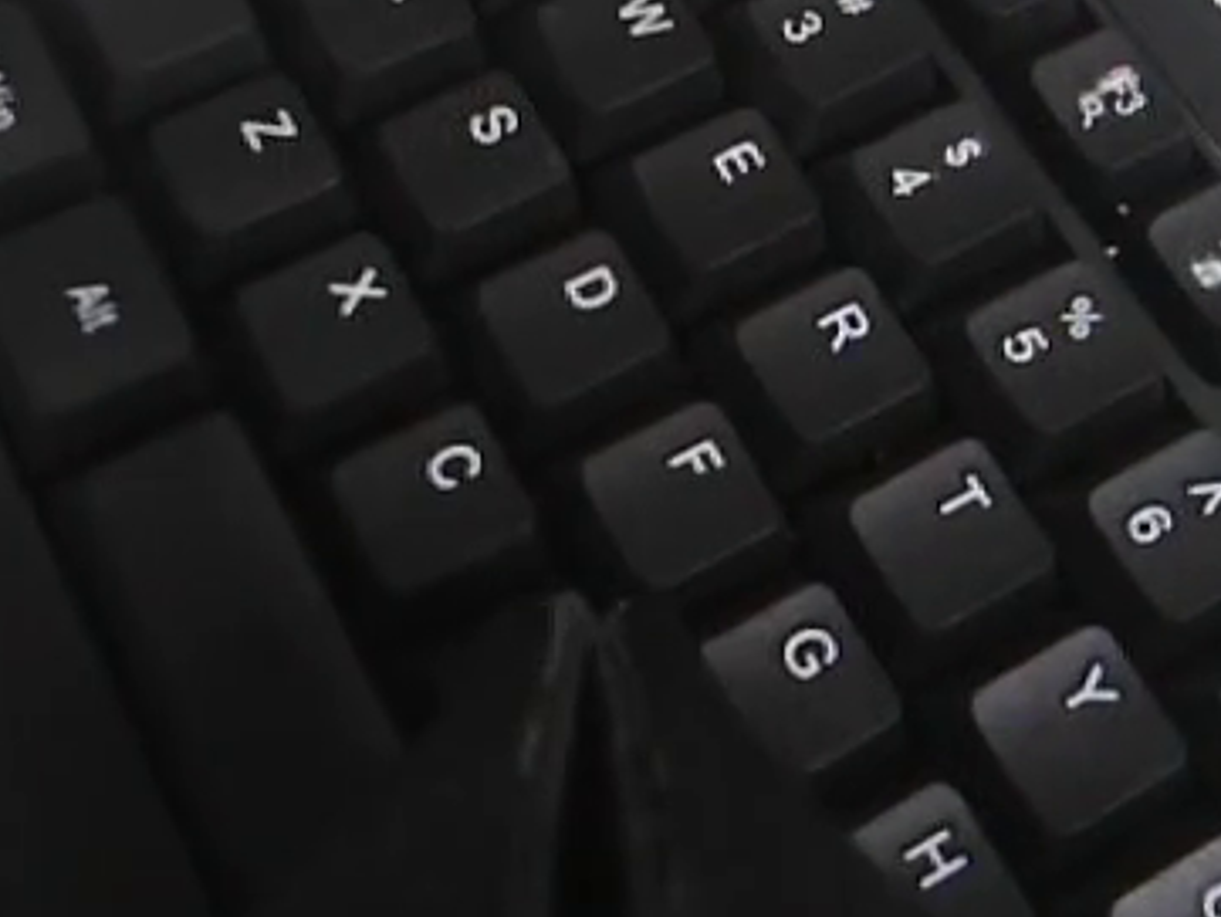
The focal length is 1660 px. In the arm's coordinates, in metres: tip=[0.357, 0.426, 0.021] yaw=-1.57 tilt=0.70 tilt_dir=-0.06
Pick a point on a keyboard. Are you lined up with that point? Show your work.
Keyboard: pixel (454, 113)
Spot straight below the gripper: (565, 829)
Error right in the image ≈ -0.011 m
Error up in the image ≈ 0.066 m
Image right, in the arm's axes = (cos(yaw), sin(yaw)) = (cos(-1.57), sin(-1.57)) = (0.001, -1.000)
Image up, in the arm's axes = (-sin(yaw), cos(yaw)) = (1.000, 0.001)
Move = error right * image right + error up * image up = -0.011 * (0.001, -1.000) + 0.066 * (1.000, 0.001) = (0.066, 0.011) m
Goal = tip + move = (0.357, 0.426) + (0.066, 0.011) = (0.423, 0.437) m
Length of the move = sqrt(0.066^2 + 0.011^2) = 0.067 m
Lined up (within 0.02 m)? 0.067 >= 0.02, so no
